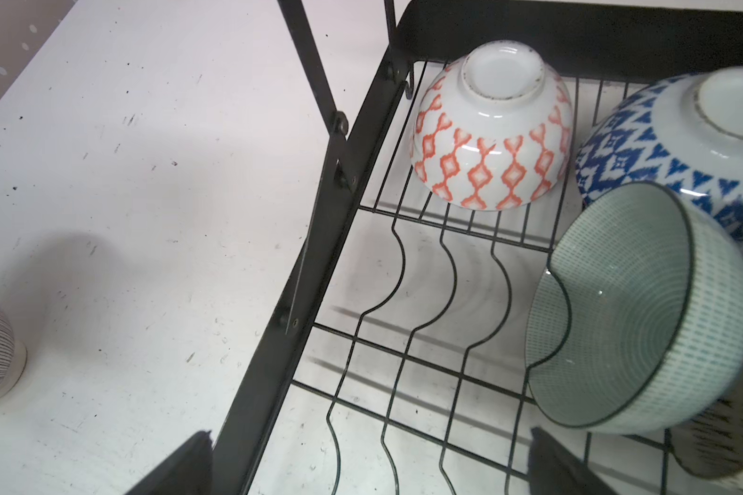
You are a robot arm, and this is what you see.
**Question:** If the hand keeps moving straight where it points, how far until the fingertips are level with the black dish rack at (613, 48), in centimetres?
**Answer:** 21.3 centimetres

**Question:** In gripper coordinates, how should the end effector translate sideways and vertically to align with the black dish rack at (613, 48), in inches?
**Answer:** right 6.9 inches, up 4.7 inches

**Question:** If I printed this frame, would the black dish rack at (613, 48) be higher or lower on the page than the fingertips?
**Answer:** higher

